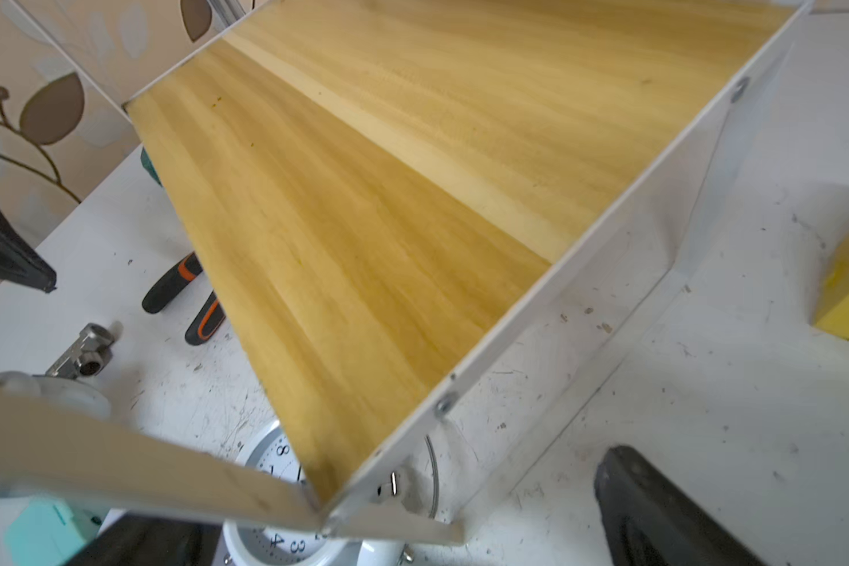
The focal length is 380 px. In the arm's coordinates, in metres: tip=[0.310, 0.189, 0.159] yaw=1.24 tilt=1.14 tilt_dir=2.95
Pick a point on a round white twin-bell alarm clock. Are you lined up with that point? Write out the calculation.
Round white twin-bell alarm clock: at (283, 558)
Going straight down, the gripper lands at: (487, 531)
Error right in the picture ≈ -0.104 m
Error up in the picture ≈ -0.012 m
Picture right, in the arm's axes = (cos(yaw), sin(yaw)) = (cos(1.24), sin(1.24)) = (0.325, 0.946)
Picture up, in the arm's axes = (-sin(yaw), cos(yaw)) = (-0.946, 0.325)
Move = error right · picture right + error up · picture up = -0.104 · (0.325, 0.946) + (-0.012) · (-0.946, 0.325) = (-0.022, -0.102) m
Target = tip + move = (0.310, 0.189) + (-0.022, -0.102) = (0.288, 0.087) m
Distance to move = √((-0.022)² + (-0.102)²) = 0.104 m
Lined up (within 0.02 m)? 0.104 ≥ 0.02, so no
